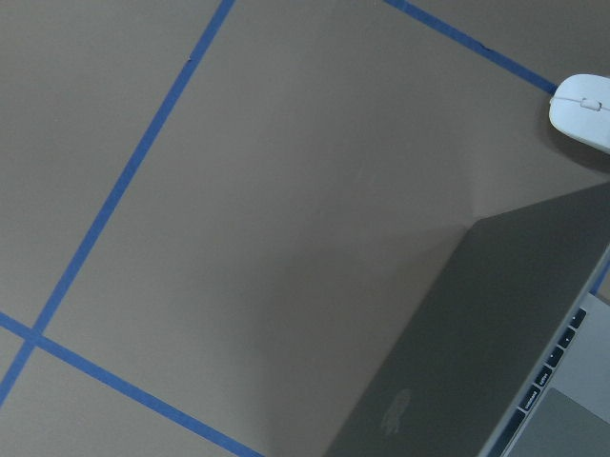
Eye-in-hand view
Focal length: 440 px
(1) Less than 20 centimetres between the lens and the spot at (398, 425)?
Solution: nope
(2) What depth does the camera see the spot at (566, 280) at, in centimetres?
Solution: 18.9 centimetres
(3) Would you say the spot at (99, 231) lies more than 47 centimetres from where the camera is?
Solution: nope
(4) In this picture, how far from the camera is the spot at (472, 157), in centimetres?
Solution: 38.8 centimetres
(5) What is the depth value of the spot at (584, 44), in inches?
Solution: 15.5 inches
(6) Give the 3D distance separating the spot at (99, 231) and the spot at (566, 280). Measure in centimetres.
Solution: 34.2 centimetres
